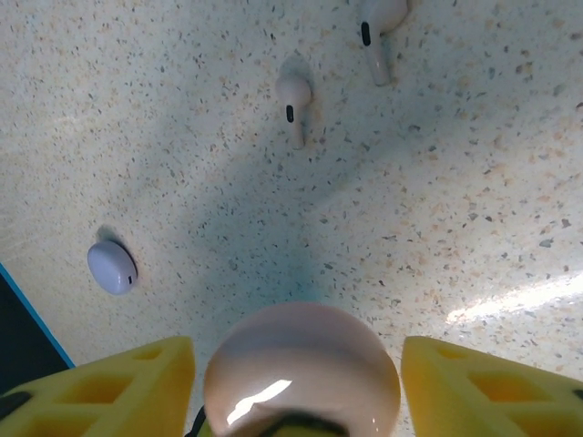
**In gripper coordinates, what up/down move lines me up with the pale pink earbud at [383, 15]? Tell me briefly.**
You'd move 8.2 cm up.

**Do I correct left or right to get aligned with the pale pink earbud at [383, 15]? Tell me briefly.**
I'm going with right.

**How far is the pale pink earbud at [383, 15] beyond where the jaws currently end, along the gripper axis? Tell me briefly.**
That'd be 7.1 cm.

